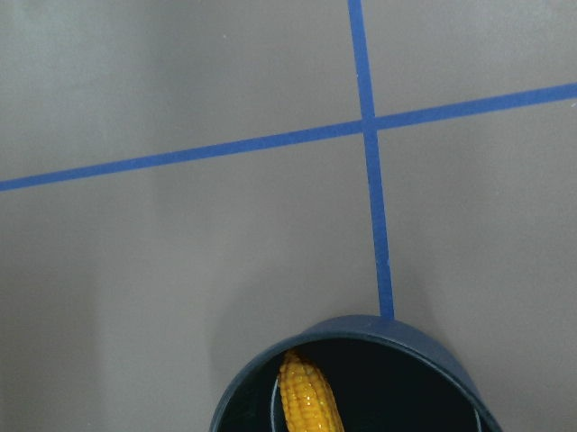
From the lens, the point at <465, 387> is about 21.2 cm away.
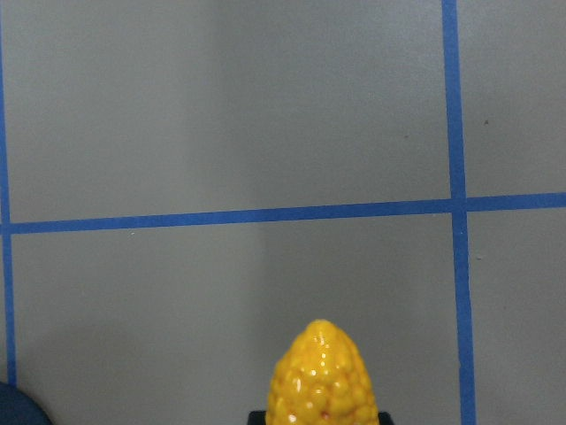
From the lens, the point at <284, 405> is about 13.6 cm away.
